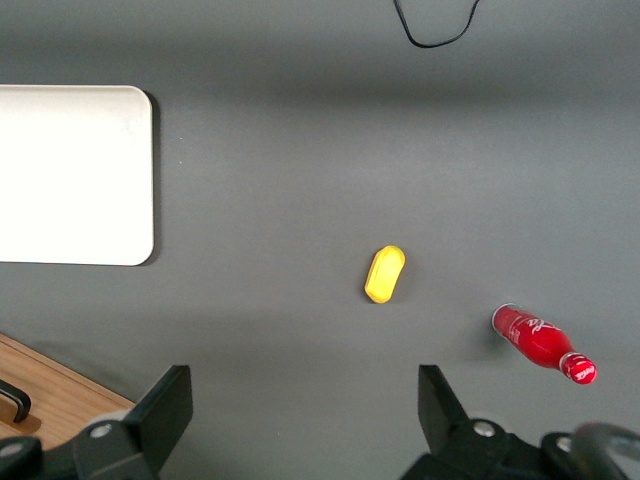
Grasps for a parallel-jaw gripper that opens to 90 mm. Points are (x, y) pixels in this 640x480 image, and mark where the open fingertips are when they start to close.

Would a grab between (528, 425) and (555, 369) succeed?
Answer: No

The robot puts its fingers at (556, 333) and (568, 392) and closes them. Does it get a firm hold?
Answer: Yes

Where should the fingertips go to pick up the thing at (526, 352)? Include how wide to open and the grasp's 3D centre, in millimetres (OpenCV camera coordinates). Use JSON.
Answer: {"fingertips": [[543, 371], [587, 346]], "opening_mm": 53, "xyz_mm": [259, 127, 410]}

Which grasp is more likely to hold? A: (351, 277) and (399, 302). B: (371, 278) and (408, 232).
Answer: A

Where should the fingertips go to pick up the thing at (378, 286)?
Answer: [[362, 264], [400, 279]]

